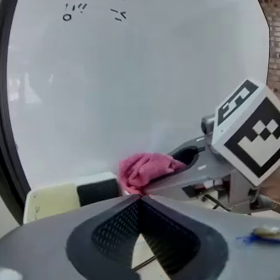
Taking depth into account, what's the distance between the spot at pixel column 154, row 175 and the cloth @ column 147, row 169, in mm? approximately 13 millimetres
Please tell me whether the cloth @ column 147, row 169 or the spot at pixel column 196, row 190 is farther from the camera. the cloth @ column 147, row 169
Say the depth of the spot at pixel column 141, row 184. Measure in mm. approximately 176 millimetres
